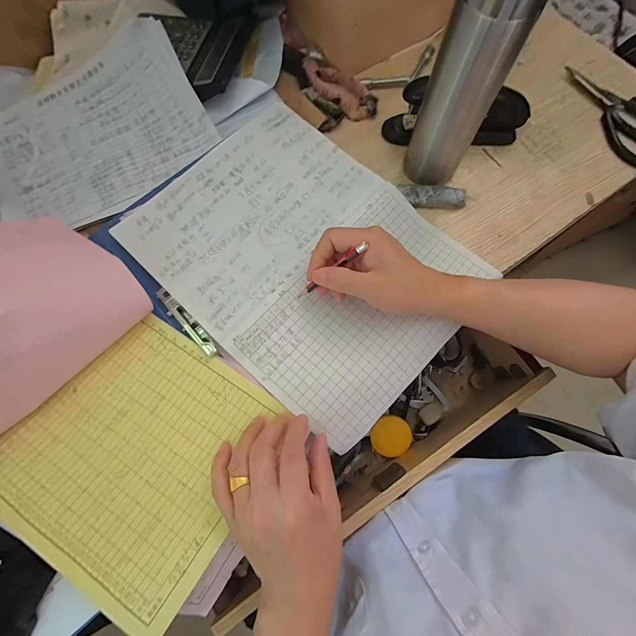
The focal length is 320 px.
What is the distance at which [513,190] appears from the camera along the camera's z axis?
1.275 feet

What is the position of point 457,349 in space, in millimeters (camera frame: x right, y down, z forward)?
(194, 44, 443)

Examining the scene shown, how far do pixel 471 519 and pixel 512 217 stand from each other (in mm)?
322

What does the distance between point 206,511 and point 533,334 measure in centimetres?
34.1

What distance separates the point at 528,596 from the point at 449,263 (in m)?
0.282

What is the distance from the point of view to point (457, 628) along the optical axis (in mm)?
196

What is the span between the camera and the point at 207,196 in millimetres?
363

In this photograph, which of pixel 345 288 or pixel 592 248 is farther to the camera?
pixel 592 248

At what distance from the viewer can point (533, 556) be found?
0.683ft

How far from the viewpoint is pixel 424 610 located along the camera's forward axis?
0.721 feet

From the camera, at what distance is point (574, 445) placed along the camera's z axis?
0.532m

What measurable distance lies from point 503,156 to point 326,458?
41.7 centimetres

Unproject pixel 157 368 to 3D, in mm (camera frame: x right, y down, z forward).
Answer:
(-156, 49, 311)

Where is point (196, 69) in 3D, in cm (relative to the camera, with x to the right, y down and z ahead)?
(-15.1, -30.8, 39.6)

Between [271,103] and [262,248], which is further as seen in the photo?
[271,103]

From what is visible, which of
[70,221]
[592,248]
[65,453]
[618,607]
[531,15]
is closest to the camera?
[618,607]

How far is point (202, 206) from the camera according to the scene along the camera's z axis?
1.183ft

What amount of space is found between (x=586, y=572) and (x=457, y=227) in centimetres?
31.5

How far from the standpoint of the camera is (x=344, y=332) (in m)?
0.327

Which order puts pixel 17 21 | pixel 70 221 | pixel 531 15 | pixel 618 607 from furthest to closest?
pixel 17 21 > pixel 70 221 > pixel 531 15 > pixel 618 607

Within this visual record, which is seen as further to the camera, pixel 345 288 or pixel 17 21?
pixel 17 21

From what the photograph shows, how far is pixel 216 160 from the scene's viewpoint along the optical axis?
1.232 ft

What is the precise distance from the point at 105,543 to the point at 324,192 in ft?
1.276
